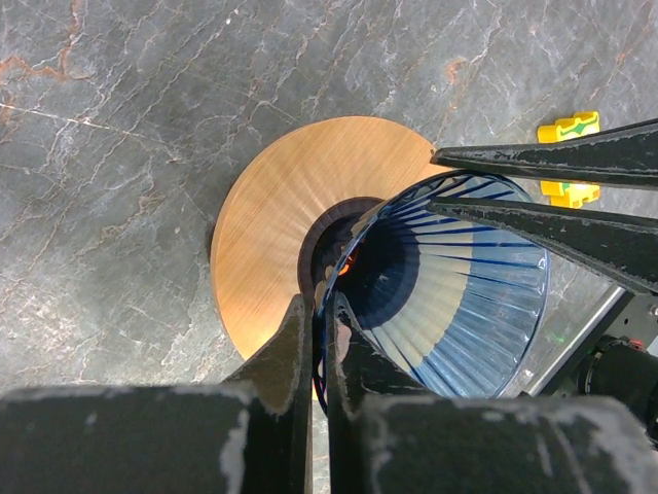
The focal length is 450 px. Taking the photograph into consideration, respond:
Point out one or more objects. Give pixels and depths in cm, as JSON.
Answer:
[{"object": "blue pleated filter", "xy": [471, 318], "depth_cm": 18.7}, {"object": "wood-rimmed dripper", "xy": [276, 226], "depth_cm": 16.8}]

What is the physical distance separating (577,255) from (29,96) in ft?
0.763

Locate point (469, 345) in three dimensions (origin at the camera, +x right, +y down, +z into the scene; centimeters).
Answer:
(5.9, 4.1, 18.6)

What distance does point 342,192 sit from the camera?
0.579ft

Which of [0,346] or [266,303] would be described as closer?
[266,303]

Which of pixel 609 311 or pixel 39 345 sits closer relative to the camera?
pixel 39 345

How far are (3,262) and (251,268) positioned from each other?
0.440ft

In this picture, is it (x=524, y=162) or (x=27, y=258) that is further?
(x=27, y=258)

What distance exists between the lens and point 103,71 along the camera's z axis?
0.215 metres

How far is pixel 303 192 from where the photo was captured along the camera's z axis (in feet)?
0.557

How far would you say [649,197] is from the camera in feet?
1.383

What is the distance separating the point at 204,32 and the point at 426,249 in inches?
6.33

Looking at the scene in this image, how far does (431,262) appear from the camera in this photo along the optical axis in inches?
7.55

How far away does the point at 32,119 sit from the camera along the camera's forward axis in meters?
0.206

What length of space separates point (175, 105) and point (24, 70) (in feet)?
0.219

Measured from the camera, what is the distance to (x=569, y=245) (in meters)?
0.109

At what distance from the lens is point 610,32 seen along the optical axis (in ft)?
1.189

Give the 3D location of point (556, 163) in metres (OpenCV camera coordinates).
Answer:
(0.057, -0.021, 0.110)
